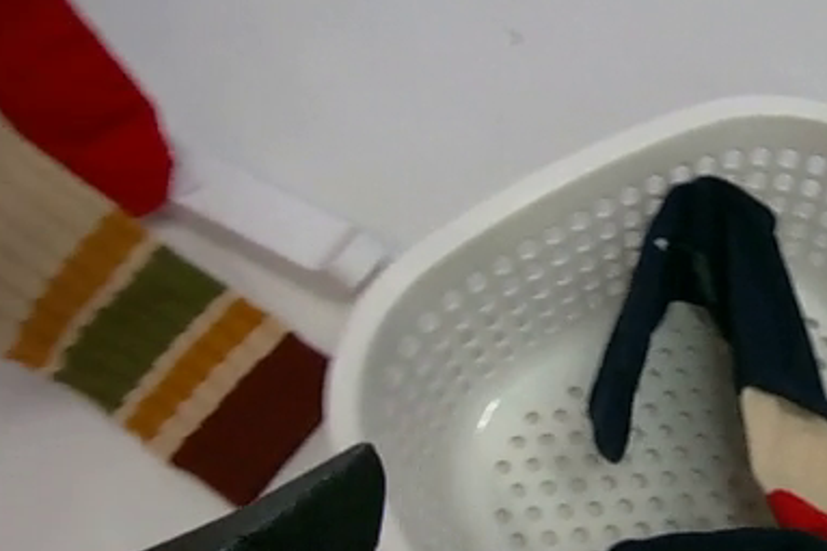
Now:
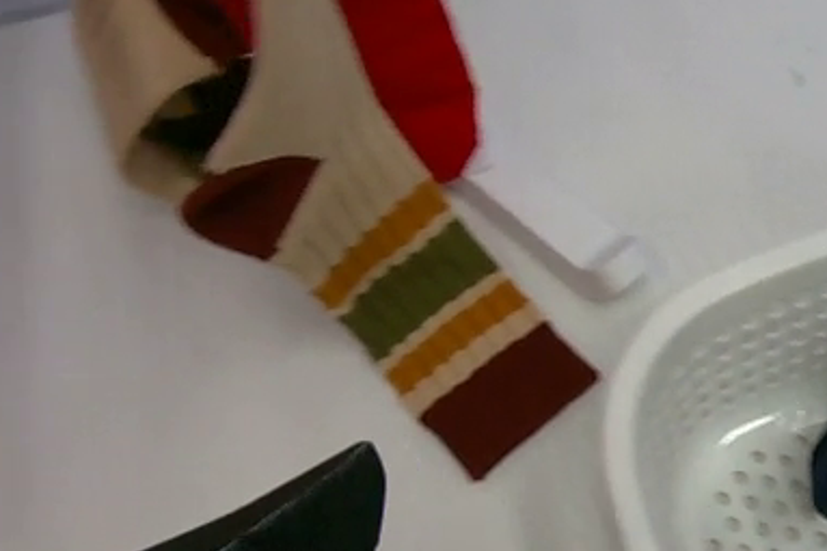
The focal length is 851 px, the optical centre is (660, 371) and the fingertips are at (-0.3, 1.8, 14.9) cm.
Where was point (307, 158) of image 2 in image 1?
out of view
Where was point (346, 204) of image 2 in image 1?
[13, 253]
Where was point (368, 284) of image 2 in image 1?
[74, 334]
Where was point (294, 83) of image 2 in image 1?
out of view
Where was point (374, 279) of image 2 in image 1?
[81, 328]
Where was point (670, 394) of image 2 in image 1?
[411, 369]
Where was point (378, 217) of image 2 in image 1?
[62, 260]
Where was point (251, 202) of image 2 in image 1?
out of view
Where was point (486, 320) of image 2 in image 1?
[225, 345]
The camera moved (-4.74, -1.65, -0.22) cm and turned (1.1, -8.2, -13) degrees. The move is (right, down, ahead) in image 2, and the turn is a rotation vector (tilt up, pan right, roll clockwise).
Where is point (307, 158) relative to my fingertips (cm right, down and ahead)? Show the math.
Same point in image 1: out of view, so can't triangulate
Estimated depth ≈ 29.7 cm
Right of the camera = (x - centre x) · depth / focal length = (307 - 660) · 29.7 / 851 = -12.3 cm
Down from the camera = (y - centre y) · depth / focal length = (158 - 371) · 29.7 / 851 = -7.4 cm
From the fingertips = (right, down, depth) - fingertips = (-12.3, -7.4, 29.7) - (-0.3, 1.8, 14.9) = (-12.0, -9.2, 14.8) cm
Between the fingers? no
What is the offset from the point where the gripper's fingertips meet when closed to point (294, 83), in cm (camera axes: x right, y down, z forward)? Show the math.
Same point in image 1: out of view, so can't triangulate
Estimated depth ≈ 26.7 cm
Right of the camera ≈ -11.6 cm
Down from the camera ≈ -9.2 cm
From the fingertips = (right, down, depth) - fingertips = (-11.6, -9.2, 26.7) - (-0.3, 1.8, 14.9) = (-11.3, -11.0, 11.8) cm
Between the fingers? no
